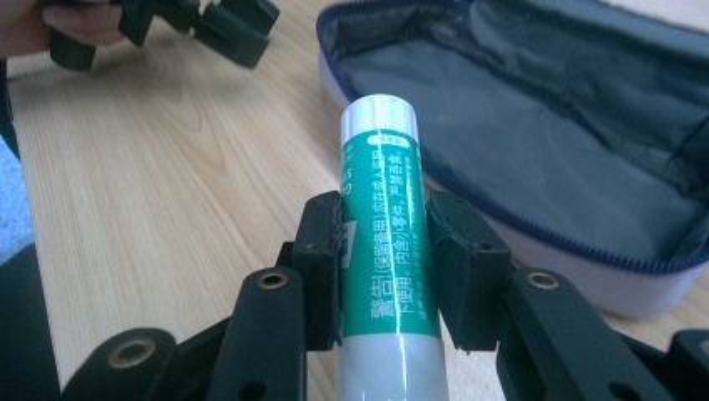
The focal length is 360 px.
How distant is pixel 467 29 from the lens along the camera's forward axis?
24.9 centimetres

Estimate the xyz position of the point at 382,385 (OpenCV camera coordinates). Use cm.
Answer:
(0.6, 3.8, 7.4)

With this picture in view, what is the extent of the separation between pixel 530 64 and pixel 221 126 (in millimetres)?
197

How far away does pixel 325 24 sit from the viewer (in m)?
0.210

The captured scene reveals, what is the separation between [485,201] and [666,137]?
0.399ft

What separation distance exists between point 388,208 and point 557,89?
0.177 m

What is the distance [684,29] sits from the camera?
23.1cm

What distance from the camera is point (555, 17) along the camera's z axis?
21.4cm

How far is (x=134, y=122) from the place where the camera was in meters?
0.237

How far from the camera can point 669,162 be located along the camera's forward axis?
0.179 m

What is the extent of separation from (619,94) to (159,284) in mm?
251

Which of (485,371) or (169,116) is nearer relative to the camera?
(485,371)

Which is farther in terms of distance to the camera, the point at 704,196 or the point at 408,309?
the point at 704,196

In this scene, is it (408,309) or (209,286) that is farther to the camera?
(209,286)

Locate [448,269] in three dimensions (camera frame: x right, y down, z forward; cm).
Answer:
(2.1, 1.6, 8.2)

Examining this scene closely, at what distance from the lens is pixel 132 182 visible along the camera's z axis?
0.669ft

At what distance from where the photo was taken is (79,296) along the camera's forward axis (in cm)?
16.3

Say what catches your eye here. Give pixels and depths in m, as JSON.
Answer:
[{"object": "tube", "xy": [387, 226], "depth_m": 0.091}, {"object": "open pouch", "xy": [576, 151], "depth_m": 0.188}]
